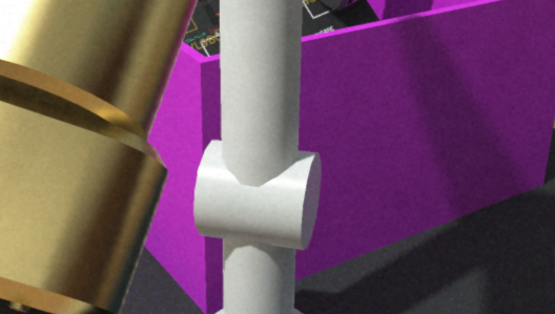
Q1. Is the distance from the camera to the surface at column 353, row 214 smaller than the distance from the camera to the surface at column 95, row 143?
(A) Yes (B) No
A1. (B)

Q2. What is the distance between the camera and the surface at column 32, row 298?
(A) 11.2 cm (B) 20.8 cm
A2. (B)

Q3. What distance separates the surface at column 198, row 249 from the surface at column 207, row 95?
(A) 13.7 cm (B) 6.6 cm (C) 28.6 cm (D) 3.2 cm
A3. (A)

